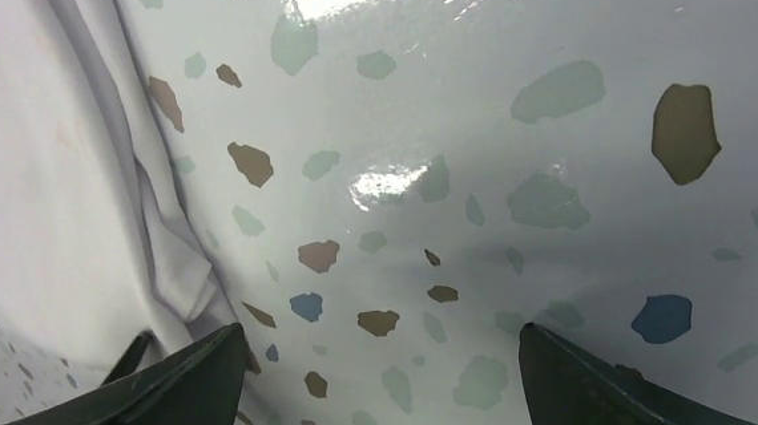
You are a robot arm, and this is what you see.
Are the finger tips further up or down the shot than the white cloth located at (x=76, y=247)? down
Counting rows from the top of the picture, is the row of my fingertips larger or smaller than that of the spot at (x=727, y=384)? smaller
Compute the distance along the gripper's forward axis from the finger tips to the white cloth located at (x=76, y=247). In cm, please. approximately 7.2 cm
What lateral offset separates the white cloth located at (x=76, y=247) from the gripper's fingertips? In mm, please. left: 135 mm
